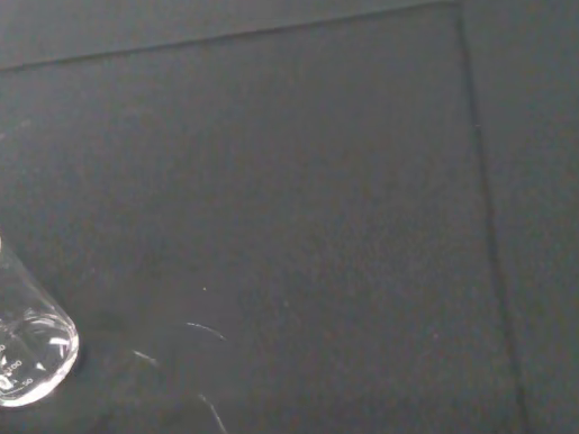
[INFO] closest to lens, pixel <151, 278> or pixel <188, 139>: Pixel <151, 278>.
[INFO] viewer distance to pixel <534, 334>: 14.3 inches.
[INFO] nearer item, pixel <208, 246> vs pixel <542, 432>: Pixel <542, 432>.
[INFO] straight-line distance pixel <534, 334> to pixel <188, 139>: 11.6 inches.
